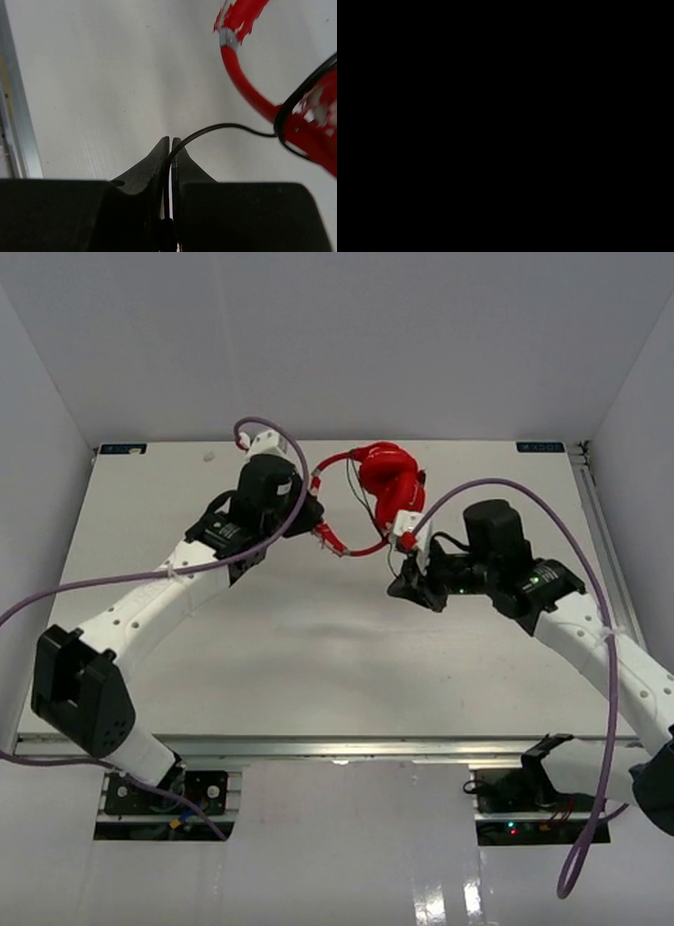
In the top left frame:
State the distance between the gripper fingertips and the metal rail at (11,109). 29.9 centimetres
